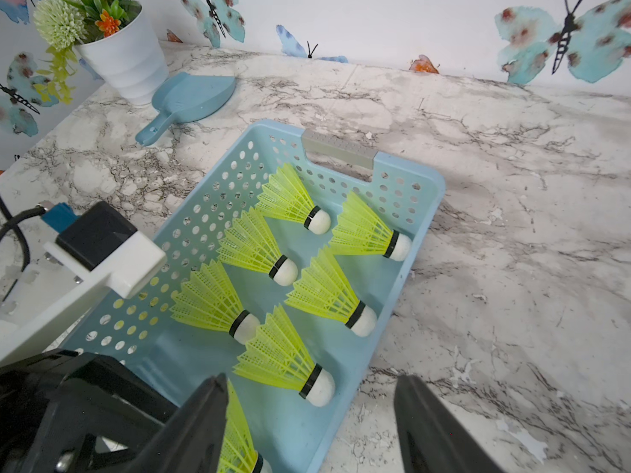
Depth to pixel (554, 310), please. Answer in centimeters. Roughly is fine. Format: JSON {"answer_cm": 26}
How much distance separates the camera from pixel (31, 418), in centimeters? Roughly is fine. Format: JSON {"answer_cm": 11}
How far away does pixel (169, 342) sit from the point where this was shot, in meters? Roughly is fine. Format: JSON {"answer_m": 0.28}
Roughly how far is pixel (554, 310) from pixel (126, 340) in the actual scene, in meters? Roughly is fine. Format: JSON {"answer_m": 0.38}
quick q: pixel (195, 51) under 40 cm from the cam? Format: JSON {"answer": false}
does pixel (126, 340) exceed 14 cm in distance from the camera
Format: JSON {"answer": true}
